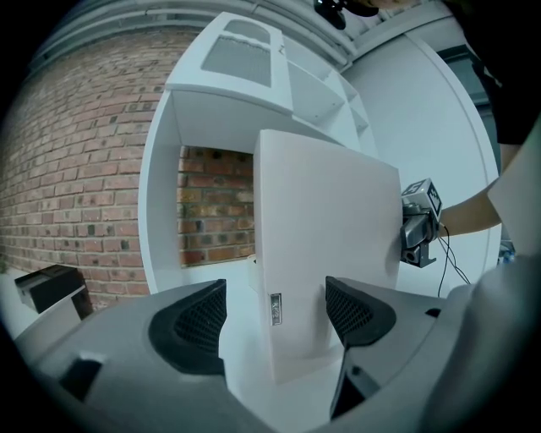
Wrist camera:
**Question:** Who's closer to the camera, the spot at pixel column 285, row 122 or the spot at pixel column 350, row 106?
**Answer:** spot at pixel column 285, row 122

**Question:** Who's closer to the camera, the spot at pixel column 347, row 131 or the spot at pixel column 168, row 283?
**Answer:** spot at pixel column 168, row 283

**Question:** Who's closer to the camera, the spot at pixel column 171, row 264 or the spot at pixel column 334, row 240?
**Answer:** spot at pixel column 334, row 240

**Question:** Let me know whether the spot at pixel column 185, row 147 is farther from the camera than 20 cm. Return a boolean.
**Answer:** True

